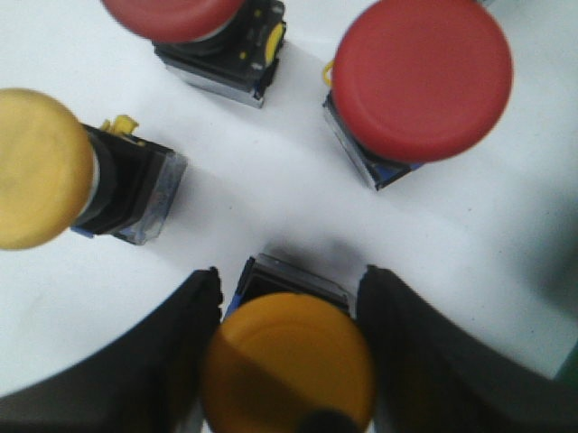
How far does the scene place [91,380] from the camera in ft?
0.225

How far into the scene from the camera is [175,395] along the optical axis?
3.28 inches

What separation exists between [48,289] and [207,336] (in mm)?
101

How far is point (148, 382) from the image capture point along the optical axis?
0.228 feet

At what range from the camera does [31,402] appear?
2.43 inches

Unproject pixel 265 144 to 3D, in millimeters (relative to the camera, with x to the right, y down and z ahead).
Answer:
(-9, -20, 173)

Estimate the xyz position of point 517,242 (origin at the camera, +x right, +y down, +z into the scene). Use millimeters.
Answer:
(84, 17, 164)

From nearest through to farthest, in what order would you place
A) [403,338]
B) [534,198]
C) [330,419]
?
[330,419] → [403,338] → [534,198]

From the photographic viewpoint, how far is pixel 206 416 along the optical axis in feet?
0.306

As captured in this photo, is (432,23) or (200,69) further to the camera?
(200,69)

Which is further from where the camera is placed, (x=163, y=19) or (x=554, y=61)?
(x=554, y=61)

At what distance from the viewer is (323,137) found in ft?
0.562

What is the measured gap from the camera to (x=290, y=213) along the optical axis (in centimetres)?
17.1

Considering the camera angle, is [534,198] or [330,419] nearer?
[330,419]

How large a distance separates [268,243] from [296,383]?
0.083 metres

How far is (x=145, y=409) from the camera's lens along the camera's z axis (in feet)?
0.223

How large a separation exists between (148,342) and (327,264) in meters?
0.096

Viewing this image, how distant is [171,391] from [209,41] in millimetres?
86

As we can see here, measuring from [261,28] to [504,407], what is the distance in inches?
4.53

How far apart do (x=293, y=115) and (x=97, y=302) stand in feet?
0.349

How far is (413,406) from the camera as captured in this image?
8.5 centimetres

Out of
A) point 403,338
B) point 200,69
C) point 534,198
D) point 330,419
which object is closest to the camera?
point 330,419

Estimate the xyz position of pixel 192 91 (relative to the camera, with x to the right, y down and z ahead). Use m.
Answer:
(-0.038, -0.042, 0.176)
